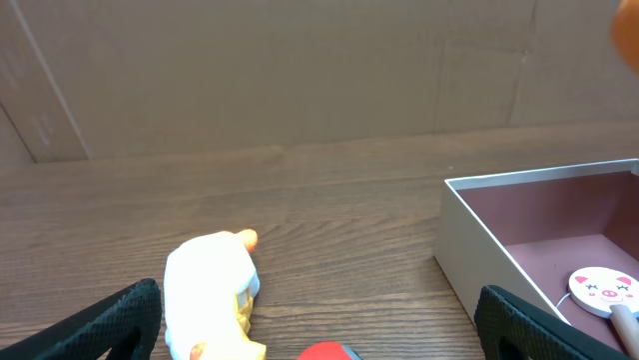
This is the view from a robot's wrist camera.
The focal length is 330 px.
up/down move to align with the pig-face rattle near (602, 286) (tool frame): 5 in down
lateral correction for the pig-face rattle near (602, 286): right
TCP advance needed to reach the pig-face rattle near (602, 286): 5 in
